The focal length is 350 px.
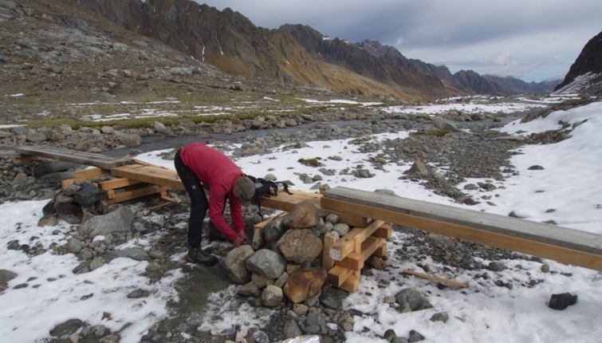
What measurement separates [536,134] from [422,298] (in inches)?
657

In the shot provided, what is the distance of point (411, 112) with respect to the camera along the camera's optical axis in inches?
1523

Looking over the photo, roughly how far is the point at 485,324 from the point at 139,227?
6.18m

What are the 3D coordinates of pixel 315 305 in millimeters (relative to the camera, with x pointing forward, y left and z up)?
(4625, -190, -1777)

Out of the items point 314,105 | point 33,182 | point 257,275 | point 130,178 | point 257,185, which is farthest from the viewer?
point 314,105

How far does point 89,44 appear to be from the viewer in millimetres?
56219

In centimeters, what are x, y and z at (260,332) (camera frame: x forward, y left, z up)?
(416, 48, -191)

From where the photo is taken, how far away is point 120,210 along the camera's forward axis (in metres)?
7.11

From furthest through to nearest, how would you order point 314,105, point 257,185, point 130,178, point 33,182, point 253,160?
point 314,105 → point 253,160 → point 33,182 → point 130,178 → point 257,185

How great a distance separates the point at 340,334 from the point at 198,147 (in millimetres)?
3659

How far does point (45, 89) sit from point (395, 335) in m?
44.3

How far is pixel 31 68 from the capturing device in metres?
43.0

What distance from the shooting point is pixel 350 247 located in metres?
4.86

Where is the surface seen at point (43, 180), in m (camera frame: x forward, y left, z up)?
(10.18, 7.50, -0.27)

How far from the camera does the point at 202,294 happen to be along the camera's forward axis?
16.2 ft

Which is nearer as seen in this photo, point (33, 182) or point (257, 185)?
point (257, 185)

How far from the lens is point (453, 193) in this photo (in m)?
8.96

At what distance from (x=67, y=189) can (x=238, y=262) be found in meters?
4.85

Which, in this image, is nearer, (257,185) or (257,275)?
(257,275)

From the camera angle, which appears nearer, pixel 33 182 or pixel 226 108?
pixel 33 182

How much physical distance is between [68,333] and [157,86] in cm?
4734

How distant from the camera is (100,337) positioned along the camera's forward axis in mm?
4094

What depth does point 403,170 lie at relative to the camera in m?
11.6
